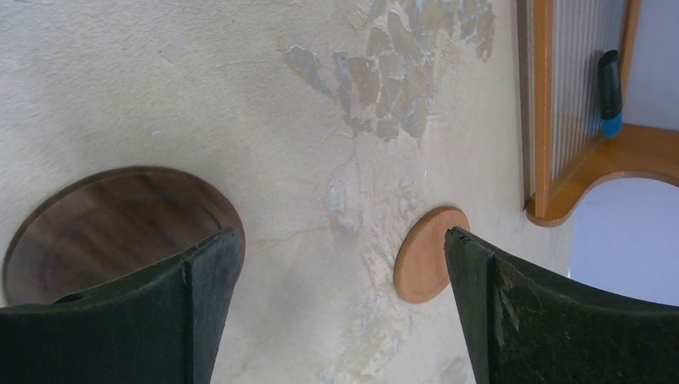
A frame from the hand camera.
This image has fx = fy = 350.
Question: Is the small smooth orange wooden coaster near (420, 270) located on the left relative to the gripper in this image? (yes/no)
Answer: no

Question: Along the approach direction, how far is the small smooth orange wooden coaster past the fingertips? Reply in plain English.
Answer: About 0.051 meters along the axis.

